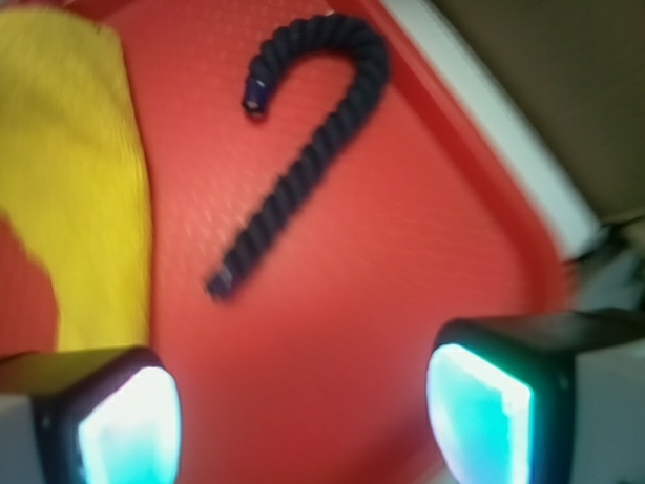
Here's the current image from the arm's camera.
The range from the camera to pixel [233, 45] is 18.0 centimeters.
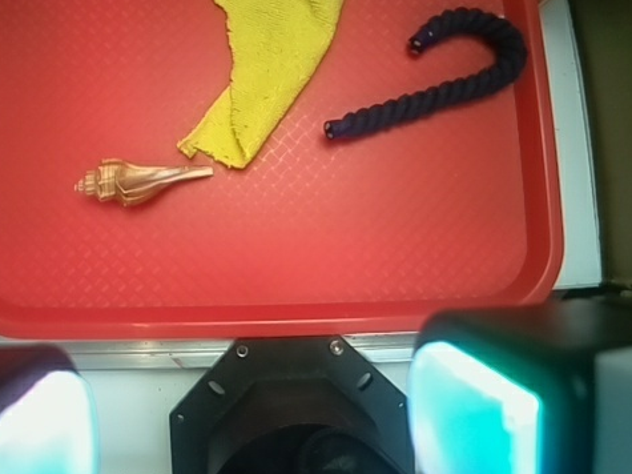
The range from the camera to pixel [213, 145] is 28.8 centimeters.
